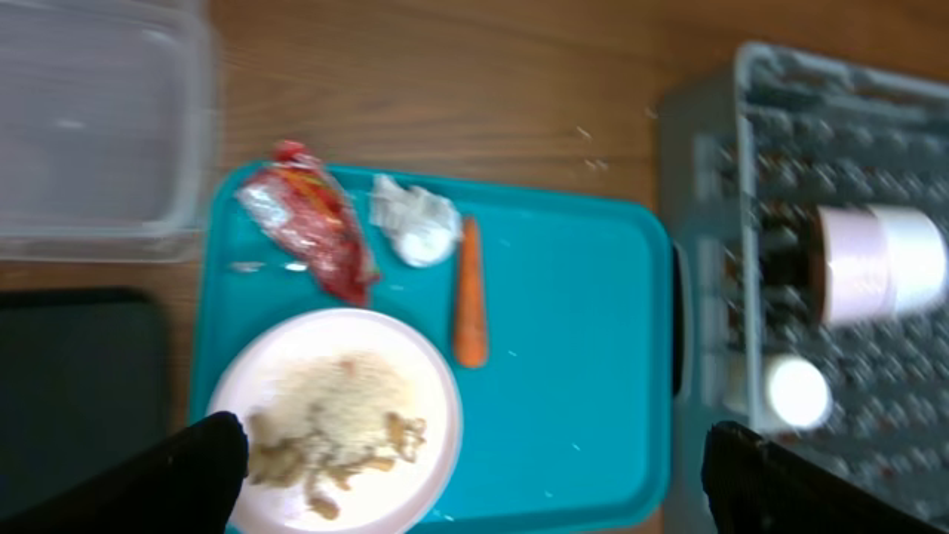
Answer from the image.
Seen from the camera, in which direction would pushing the carrot sideways never bring it nearer to the crinkled red snack wrapper: left or right? Right
To touch the carrot and then the crinkled red snack wrapper, should the gripper travel to the left or right? Left
